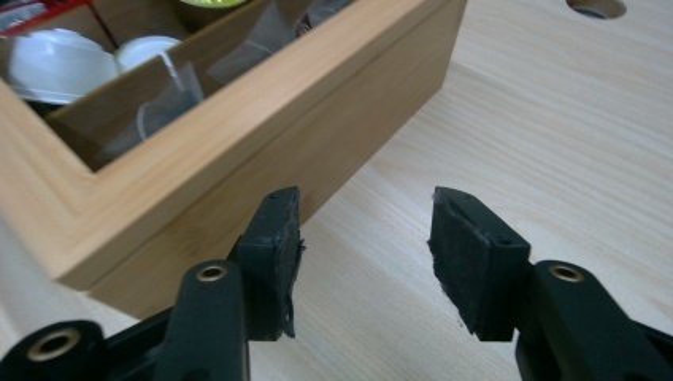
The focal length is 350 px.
Straight-line distance, the wall at (x=262, y=119) to pixel (x=48, y=175): 6.8 centimetres.
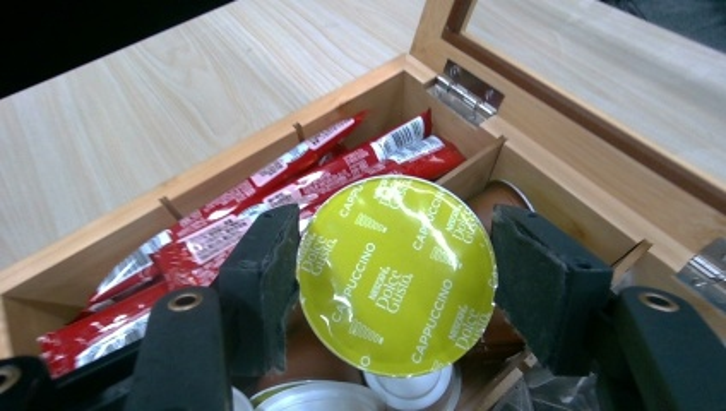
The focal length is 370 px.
Straight-line distance, pixel (x=148, y=290) to the yellow-green capsule at (x=396, y=276): 11.0 centimetres.
